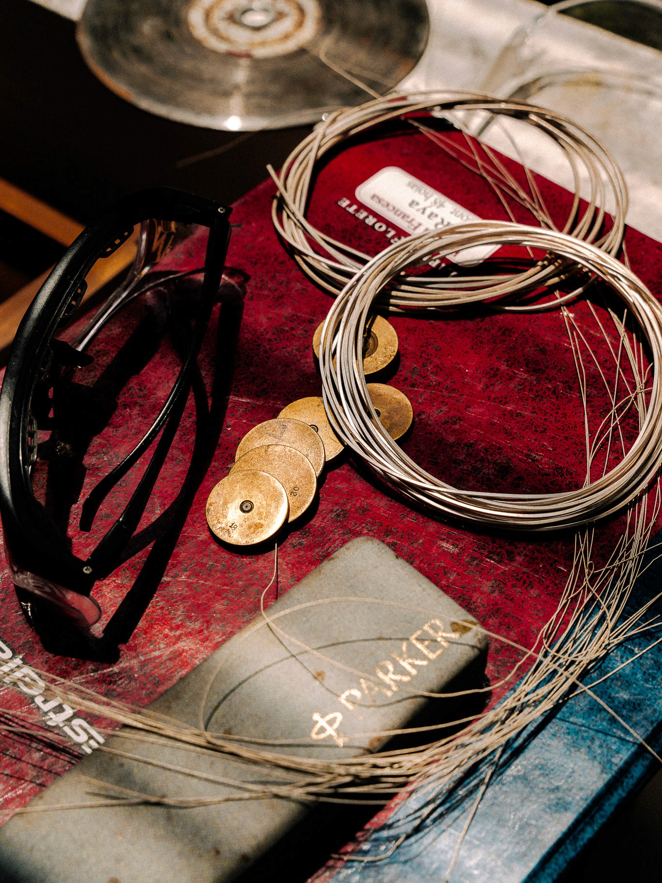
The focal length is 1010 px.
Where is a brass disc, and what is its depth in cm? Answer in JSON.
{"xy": [287, 438], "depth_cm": 31.7}
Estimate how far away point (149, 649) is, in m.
0.290
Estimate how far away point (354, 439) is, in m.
0.314
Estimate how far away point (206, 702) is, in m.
0.263
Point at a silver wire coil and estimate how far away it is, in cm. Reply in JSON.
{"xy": [454, 291], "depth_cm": 34.7}
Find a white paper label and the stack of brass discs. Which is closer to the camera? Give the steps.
White paper label: at (418, 208), depth ~ 38.1 cm
Stack of brass discs: at (297, 454), depth ~ 31.1 cm
Comparison: 31.1 < 38.1
Answer: stack of brass discs
